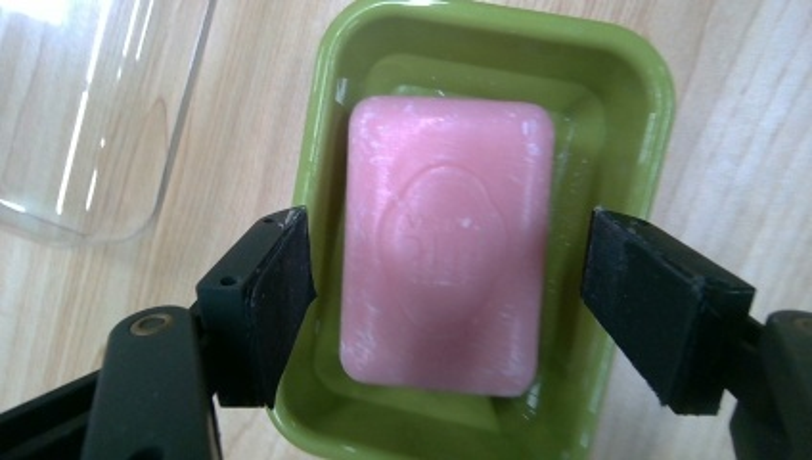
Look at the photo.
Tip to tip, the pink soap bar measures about 7.2 cm.
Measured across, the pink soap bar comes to 4.9 cm.
